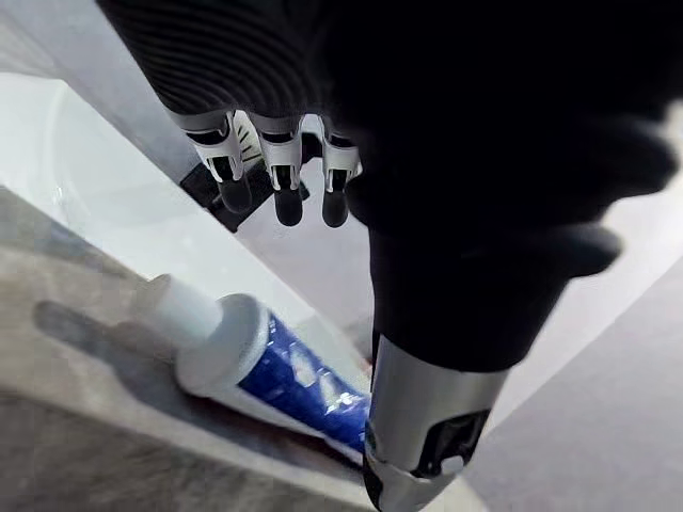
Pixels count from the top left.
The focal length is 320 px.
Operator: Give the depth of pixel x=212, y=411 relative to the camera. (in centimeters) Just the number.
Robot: 10.8
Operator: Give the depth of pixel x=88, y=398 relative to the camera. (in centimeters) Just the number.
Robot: 7.3
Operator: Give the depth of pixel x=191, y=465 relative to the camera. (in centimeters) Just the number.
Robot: 10.6
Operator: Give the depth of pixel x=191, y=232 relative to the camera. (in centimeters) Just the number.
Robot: 39.3
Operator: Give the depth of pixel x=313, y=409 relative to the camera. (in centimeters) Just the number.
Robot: 14.0
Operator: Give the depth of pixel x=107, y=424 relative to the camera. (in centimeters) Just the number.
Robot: 9.3
